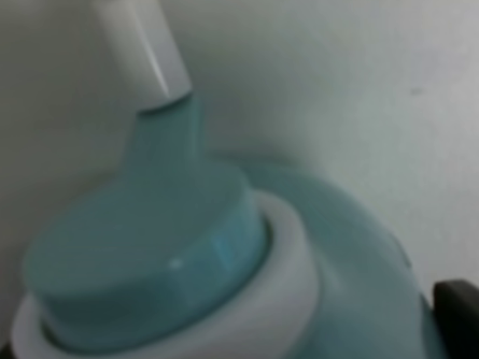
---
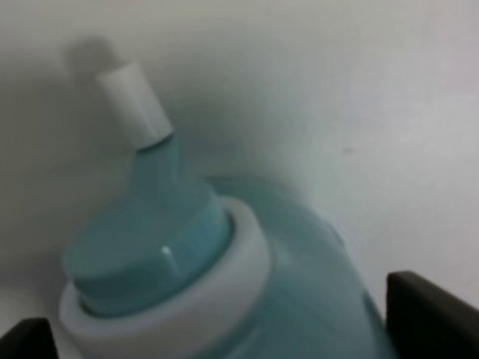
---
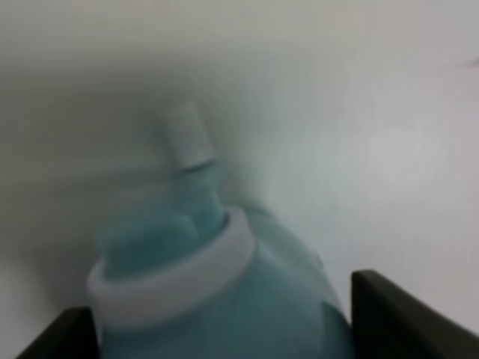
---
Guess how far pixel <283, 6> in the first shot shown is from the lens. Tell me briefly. Its depth is about 0.118 meters.
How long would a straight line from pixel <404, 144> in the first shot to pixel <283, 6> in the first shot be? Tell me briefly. About 0.037 meters apart.
